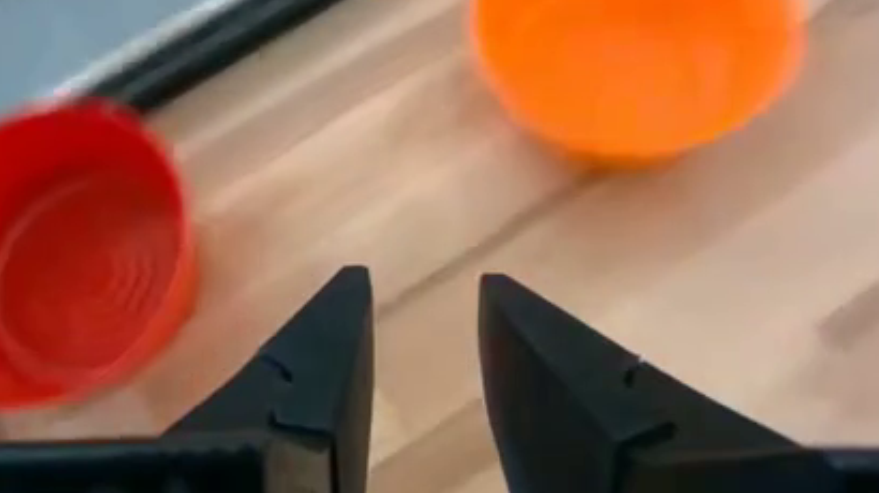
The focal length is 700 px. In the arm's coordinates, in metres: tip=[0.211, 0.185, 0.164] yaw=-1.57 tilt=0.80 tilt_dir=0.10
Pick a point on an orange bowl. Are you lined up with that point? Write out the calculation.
Orange bowl: pixel (635, 16)
Where the gripper would land if lowered vertically: (443, 424)
Offset right in the image ≈ 0.093 m
Offset up in the image ≈ 0.168 m
Image right, in the arm's axes = (cos(yaw), sin(yaw)) = (cos(-1.57), sin(-1.57)) = (0.001, -1.000)
Image up, in the arm's axes = (-sin(yaw), cos(yaw)) = (1.000, 0.001)
Move = offset right * image right + offset up * image up = 0.093 * (0.001, -1.000) + 0.168 * (1.000, 0.001) = (0.168, -0.093) m
Goal = tip + move = (0.211, 0.185) + (0.168, -0.093) = (0.379, 0.092) m
Distance to move = sqrt(0.168^2 + (-0.093)^2) = 0.192 m
Lined up (within 0.02 m)? 0.192 >= 0.02, so no
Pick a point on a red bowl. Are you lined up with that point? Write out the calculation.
Red bowl: pixel (43, 254)
Where the gripper would land if lowered vertically: (443, 424)
Offset right in the image ≈ -0.171 m
Offset up in the image ≈ 0.072 m
Image right, in the arm's axes = (cos(yaw), sin(yaw)) = (cos(-1.57), sin(-1.57)) = (0.001, -1.000)
Image up, in the arm's axes = (-sin(yaw), cos(yaw)) = (1.000, 0.001)
Move = offset right * image right + offset up * image up = -0.171 * (0.001, -1.000) + 0.072 * (1.000, 0.001) = (0.072, 0.171) m
Goal = tip + move = (0.211, 0.185) + (0.072, 0.171) = (0.283, 0.356) m
Distance to move = sqrt(0.072^2 + 0.171^2) = 0.186 m
Lined up (within 0.02 m)? 0.186 >= 0.02, so no
